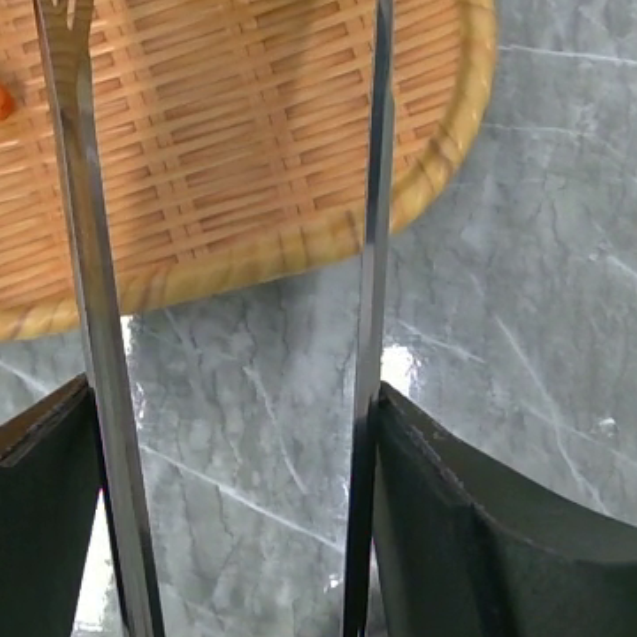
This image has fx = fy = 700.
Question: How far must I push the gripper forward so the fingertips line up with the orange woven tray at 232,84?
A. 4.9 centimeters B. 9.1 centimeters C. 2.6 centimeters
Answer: B

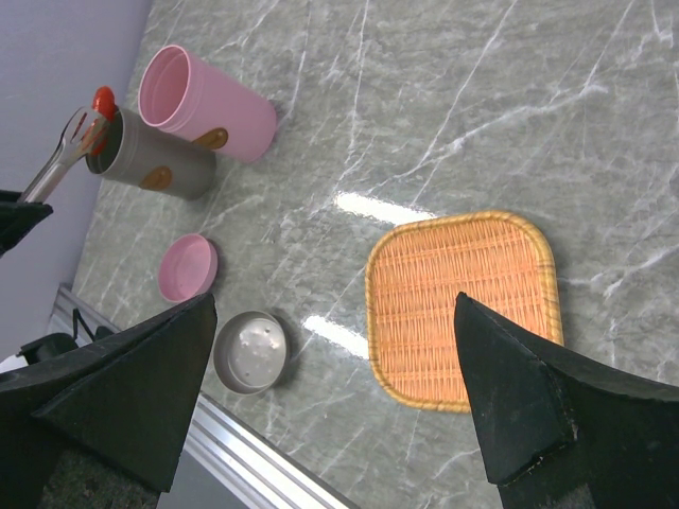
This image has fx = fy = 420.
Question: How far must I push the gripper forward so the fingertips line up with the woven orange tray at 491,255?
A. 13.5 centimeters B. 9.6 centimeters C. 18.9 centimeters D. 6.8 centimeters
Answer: C

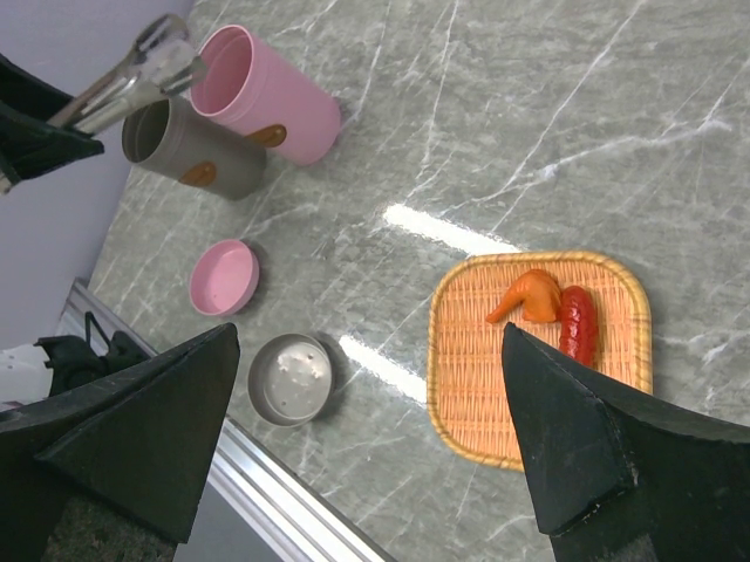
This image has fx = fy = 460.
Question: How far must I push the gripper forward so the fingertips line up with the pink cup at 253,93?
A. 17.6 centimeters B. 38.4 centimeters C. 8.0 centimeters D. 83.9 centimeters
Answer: B

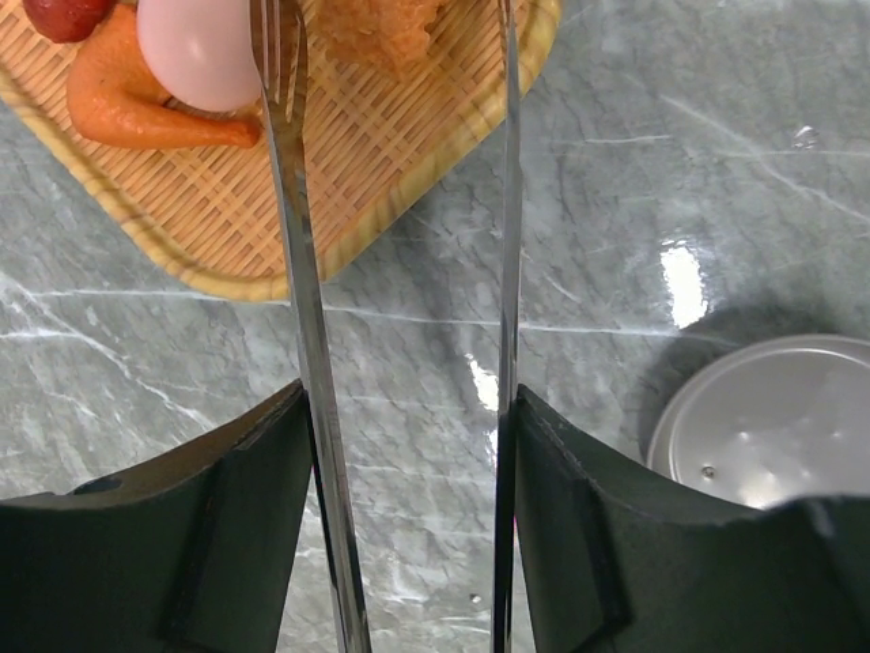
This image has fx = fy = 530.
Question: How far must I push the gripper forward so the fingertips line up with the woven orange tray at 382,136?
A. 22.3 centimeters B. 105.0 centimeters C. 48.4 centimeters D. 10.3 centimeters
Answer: D

